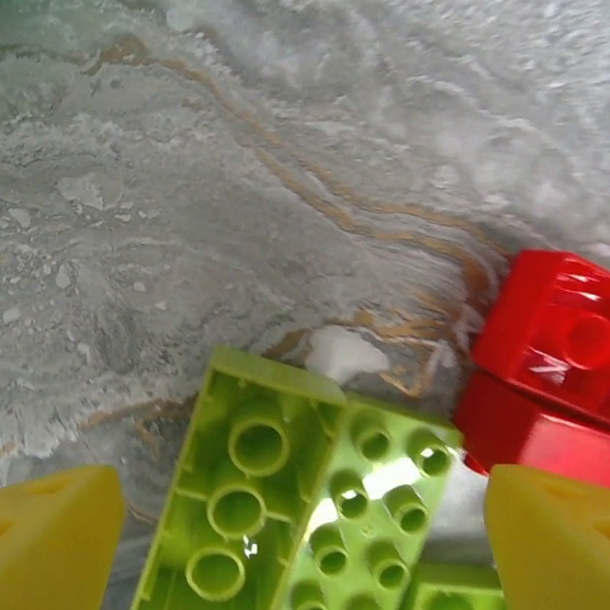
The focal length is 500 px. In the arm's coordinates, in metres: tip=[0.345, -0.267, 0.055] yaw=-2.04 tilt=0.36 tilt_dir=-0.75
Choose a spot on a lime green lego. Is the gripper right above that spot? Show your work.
Lime green lego: pixel (440, 585)
Spot straight below the gripper: (294, 451)
Offset right in the image ≈ 0.039 m
Offset up in the image ≈ -0.042 m
Image right, in the arm's axes = (cos(yaw), sin(yaw)) = (cos(-2.04), sin(-2.04)) = (-0.452, -0.892)
Image up, in the arm's axes = (-sin(yaw), cos(yaw)) = (0.892, -0.452)
Move = offset right · image right + offset up · image up = 0.039 · (-0.452, -0.892) + (-0.042) · (0.892, -0.452) = (-0.055, -0.016) m
Target = tip + move = (0.345, -0.267) + (-0.055, -0.016) = (0.290, -0.283) m
Distance to move = √((-0.055)² + (-0.016)²) = 0.057 m
Lined up (within 0.02 m)? 0.057 ≥ 0.02, so no
